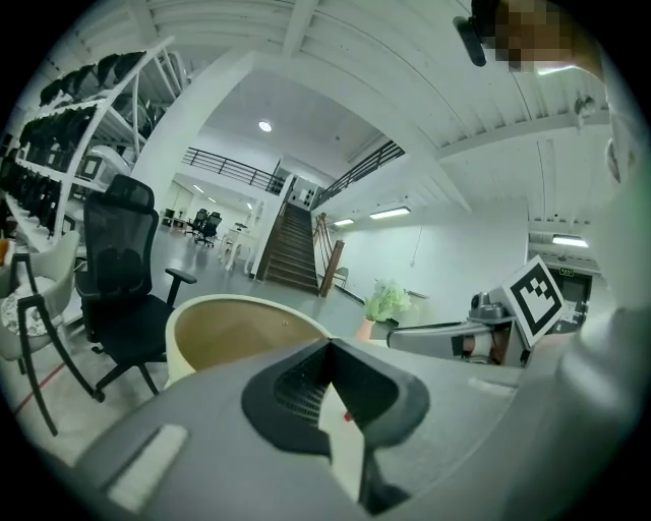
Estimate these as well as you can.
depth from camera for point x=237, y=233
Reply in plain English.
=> Roughly 256 centimeters.
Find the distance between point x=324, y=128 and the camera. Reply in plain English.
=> The depth is 401 centimeters.
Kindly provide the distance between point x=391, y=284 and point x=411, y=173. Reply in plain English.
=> Approximately 229 centimeters.
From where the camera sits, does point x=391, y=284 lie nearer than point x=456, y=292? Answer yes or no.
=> yes
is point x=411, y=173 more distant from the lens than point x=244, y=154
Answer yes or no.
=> no
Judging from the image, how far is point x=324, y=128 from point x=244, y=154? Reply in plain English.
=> 314 centimeters or so.
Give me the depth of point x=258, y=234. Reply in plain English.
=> 281 centimeters, roughly.
